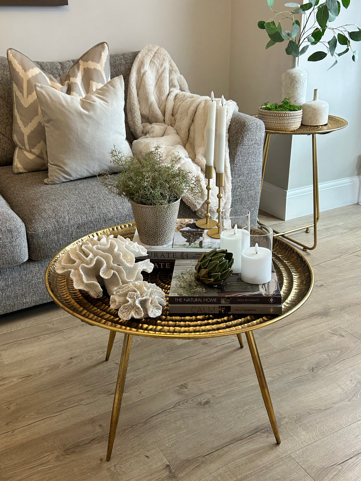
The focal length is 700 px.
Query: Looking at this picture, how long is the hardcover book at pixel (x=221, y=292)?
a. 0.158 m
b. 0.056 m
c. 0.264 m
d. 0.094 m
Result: c. 0.264 m
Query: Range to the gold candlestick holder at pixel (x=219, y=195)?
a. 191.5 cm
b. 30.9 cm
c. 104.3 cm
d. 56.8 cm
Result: a. 191.5 cm
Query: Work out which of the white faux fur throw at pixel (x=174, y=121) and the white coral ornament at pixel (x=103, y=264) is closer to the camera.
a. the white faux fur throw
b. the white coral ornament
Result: b. the white coral ornament
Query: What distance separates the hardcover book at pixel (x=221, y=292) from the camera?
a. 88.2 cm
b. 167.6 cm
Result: b. 167.6 cm
